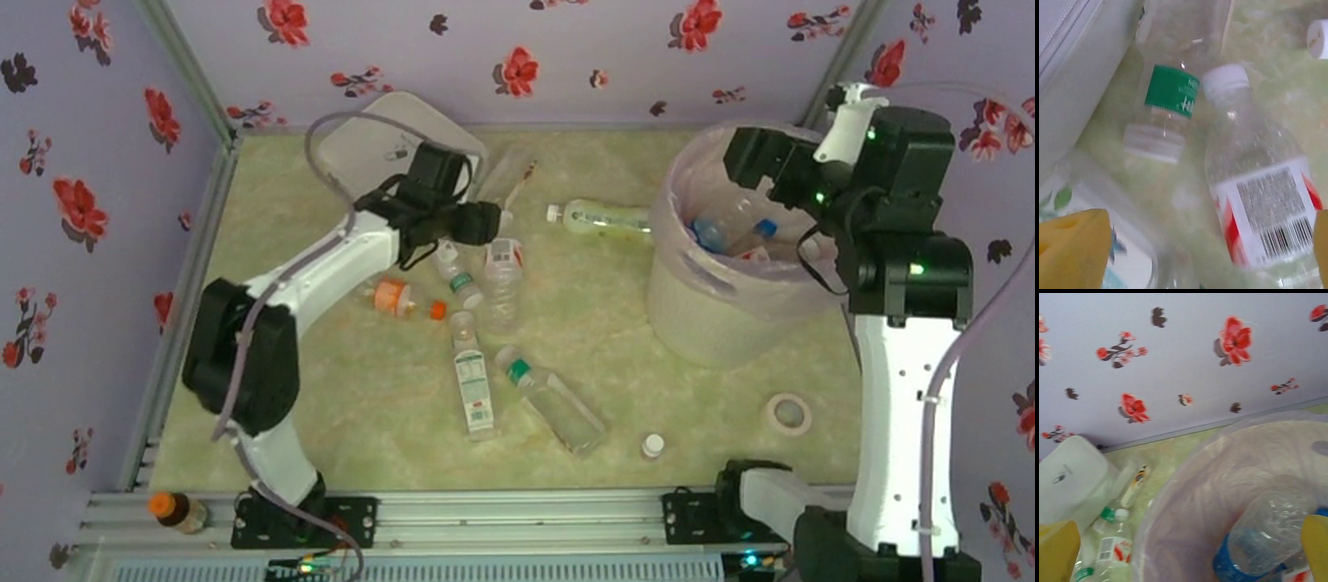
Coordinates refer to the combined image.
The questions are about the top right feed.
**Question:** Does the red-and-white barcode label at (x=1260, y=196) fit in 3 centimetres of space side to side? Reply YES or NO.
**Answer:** NO.

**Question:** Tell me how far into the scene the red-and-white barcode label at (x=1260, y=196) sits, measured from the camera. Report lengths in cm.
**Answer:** It's roughly 17.6 centimetres from the lens.

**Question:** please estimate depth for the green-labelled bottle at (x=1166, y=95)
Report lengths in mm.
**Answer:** Around 199 millimetres.

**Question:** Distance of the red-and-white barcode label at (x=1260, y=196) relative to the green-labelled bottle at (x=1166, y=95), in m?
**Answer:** About 0.083 metres apart.

